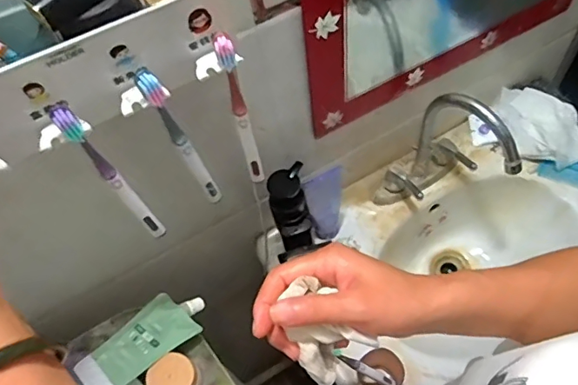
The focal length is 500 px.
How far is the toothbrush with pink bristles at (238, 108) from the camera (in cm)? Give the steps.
Edges: (219, 32), (261, 182)
Real size ≈ 14.1 cm
Apparent size = sqrt((261 - 219)^2 + (182 - 32)^2) = 156 px
Distance from the camera = focal length * real size / apparent size = 500 * 14.1 / 156 = 45.2 cm
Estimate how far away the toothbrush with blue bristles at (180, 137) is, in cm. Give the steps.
Edges: (139, 68), (220, 198)
Real size ≈ 13.5 cm
Apparent size = sqrt((220 - 139)^2 + (198 - 68)^2) = 153 px
Distance from the camera = focal length * real size / apparent size = 500 * 13.5 / 153 = 44.1 cm
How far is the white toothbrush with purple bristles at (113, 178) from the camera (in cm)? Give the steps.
Edges: (52, 104), (164, 235)
Real size ≈ 14.6 cm
Apparent size = sqrt((164 - 52)^2 + (235 - 104)^2) = 172 px
Distance from the camera = focal length * real size / apparent size = 500 * 14.6 / 172 = 42.4 cm
